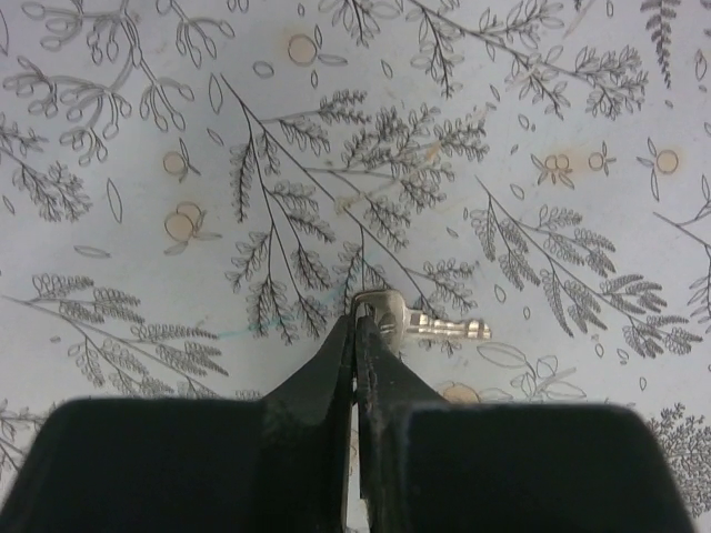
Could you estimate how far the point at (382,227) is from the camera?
150 millimetres.

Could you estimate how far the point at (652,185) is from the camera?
157 millimetres.

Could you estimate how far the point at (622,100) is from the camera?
151 millimetres.

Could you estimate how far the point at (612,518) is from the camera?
29 millimetres.

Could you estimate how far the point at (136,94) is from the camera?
135 millimetres.

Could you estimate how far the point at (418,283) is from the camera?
155 millimetres.

